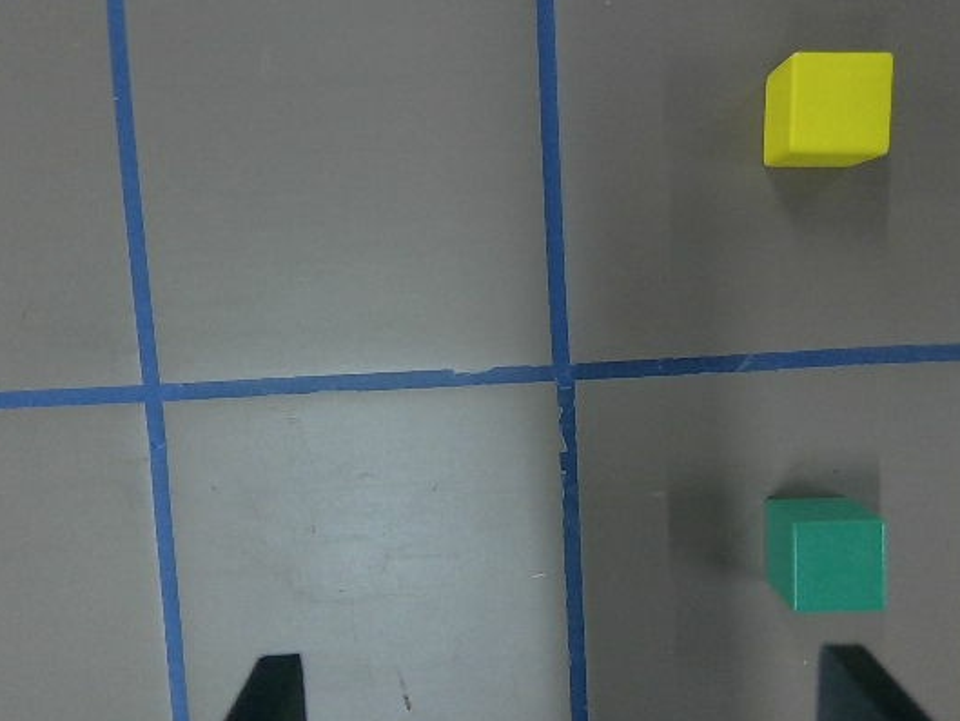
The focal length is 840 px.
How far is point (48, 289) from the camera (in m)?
0.485
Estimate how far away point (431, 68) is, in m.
0.468
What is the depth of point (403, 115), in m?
0.471
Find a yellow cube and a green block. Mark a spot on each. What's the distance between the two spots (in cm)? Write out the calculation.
Yellow cube: at (830, 98), depth ≈ 41.9 cm
Green block: at (824, 543), depth ≈ 43.7 cm
Offset across the image ≈ 22.5 cm
Depth offset = 43.7 - 41.9 = 1.8 cm
Distance = sqrt(offset across the image^2 + depth offset^2) = sqrt(22.5^2 + 1.8^2) = 22.6 cm
